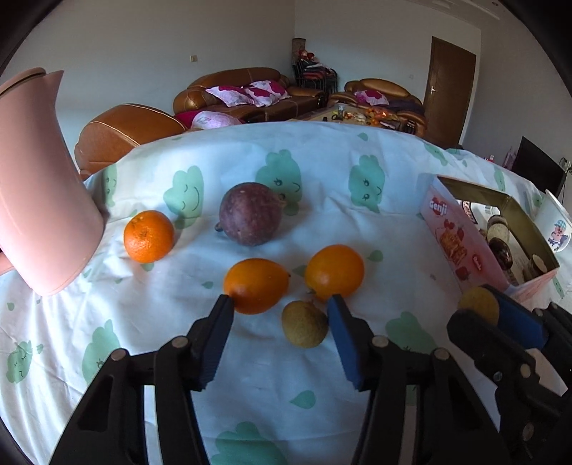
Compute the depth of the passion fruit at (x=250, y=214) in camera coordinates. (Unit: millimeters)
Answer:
~147 mm
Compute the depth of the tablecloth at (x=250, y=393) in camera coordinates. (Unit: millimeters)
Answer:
~100 mm
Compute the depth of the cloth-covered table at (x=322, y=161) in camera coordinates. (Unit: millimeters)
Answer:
~200 mm
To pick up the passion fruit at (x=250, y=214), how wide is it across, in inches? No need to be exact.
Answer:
~2 in
